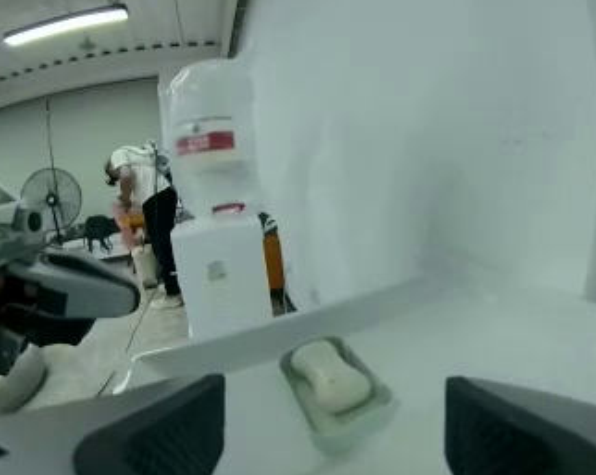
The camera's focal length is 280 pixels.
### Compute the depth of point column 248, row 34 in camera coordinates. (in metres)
Roughly 2.298 m.

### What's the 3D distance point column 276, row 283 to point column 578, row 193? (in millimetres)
Just about 1954 mm.

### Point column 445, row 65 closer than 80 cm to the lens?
Yes.

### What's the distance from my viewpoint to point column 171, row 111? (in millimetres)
Somewhere near 820 mm.

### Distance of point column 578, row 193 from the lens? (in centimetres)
Approximately 23.2 cm.

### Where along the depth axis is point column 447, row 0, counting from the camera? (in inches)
Depth: 13.7 in.

